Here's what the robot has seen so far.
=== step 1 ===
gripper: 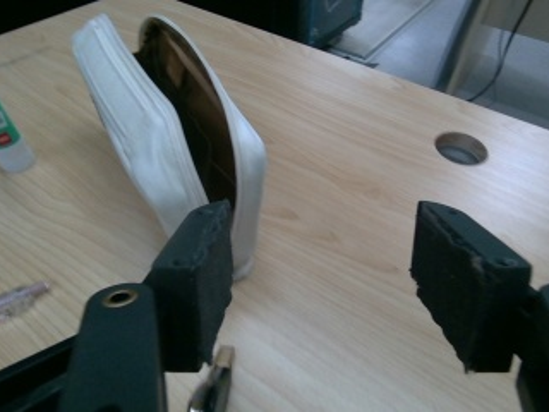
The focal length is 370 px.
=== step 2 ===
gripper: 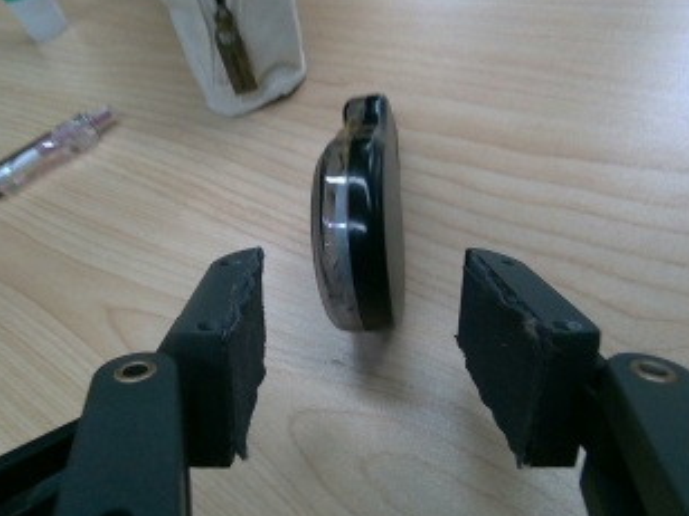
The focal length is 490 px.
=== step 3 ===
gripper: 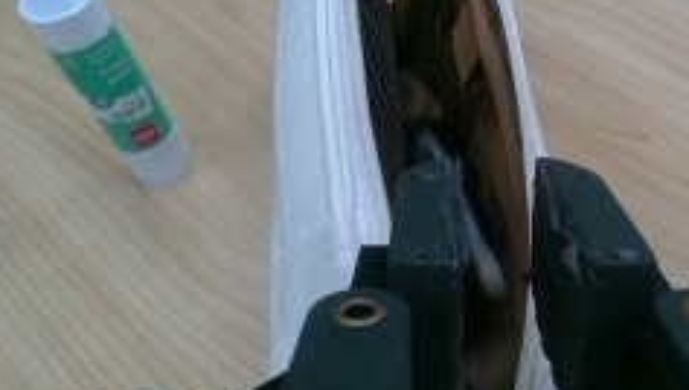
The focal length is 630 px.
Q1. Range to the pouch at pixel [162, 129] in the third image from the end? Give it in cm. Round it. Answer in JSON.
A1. {"value_cm": 19}

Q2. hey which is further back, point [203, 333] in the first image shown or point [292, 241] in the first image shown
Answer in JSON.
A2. {"value": "point [292, 241] in the first image shown"}

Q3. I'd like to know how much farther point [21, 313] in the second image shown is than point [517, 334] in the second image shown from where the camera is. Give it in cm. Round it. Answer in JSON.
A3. {"value_cm": 9}

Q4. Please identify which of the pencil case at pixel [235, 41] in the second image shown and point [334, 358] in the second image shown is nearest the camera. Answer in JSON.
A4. {"value": "point [334, 358] in the second image shown"}

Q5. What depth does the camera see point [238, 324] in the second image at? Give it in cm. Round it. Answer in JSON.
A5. {"value_cm": 7}

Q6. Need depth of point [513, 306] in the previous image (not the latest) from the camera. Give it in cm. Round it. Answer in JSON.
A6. {"value_cm": 8}

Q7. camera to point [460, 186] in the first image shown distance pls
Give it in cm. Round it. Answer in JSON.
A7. {"value_cm": 31}

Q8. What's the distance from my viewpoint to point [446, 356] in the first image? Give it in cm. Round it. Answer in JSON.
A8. {"value_cm": 22}

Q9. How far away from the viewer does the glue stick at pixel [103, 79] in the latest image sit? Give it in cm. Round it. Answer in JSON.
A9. {"value_cm": 25}

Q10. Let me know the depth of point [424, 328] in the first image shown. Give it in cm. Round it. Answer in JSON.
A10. {"value_cm": 23}

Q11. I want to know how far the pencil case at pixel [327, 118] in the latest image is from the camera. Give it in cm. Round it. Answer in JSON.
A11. {"value_cm": 15}

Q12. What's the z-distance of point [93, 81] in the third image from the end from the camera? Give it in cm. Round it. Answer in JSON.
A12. {"value_cm": 23}

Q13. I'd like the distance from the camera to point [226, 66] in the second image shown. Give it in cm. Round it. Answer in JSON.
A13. {"value_cm": 19}

